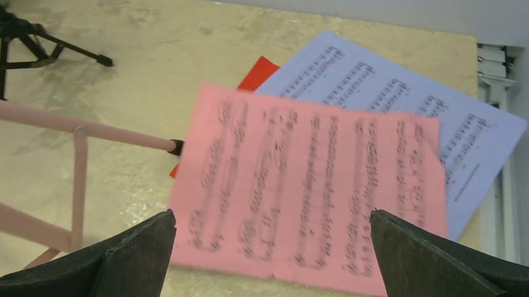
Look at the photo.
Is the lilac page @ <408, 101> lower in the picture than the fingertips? Nope.
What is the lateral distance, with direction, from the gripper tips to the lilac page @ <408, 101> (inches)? 6.9 right
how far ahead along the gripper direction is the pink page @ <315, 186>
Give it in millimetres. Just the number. 163
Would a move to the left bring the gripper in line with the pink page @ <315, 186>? Nope.
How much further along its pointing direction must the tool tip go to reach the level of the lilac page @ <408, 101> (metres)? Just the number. 0.266
